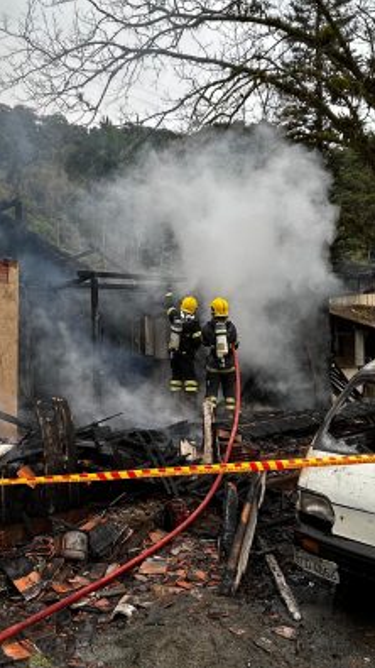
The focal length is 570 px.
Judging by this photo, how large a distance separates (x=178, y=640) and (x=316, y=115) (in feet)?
30.6

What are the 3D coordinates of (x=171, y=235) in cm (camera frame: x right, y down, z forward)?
(-34, -205, 1189)

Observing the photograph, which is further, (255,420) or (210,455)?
(255,420)

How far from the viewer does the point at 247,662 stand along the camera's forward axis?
3.54 meters

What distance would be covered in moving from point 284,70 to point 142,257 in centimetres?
622

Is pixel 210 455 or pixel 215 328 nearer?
pixel 210 455

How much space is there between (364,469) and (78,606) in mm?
2327

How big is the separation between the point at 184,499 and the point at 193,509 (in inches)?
7.8

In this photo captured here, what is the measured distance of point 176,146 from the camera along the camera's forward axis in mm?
11131

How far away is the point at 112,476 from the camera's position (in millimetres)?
3667

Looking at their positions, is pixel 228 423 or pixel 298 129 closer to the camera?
pixel 228 423

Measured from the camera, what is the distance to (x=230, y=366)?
832 cm

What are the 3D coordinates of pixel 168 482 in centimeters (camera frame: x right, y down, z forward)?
(-21, 159, 603)

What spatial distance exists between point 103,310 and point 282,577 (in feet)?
25.4

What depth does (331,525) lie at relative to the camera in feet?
12.4

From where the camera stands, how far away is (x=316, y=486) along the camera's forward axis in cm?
385

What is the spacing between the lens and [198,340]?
28.0 feet

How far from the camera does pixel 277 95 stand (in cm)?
1072

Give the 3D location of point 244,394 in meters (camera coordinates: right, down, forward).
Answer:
(1.10, 1.19, 10.95)

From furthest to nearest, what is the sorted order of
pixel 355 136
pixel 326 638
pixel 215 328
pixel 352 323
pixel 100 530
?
pixel 352 323 > pixel 355 136 > pixel 215 328 > pixel 100 530 > pixel 326 638

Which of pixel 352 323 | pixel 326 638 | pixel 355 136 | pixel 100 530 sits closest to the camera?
pixel 326 638

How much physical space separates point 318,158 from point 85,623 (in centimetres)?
1032

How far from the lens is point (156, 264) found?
13714 mm
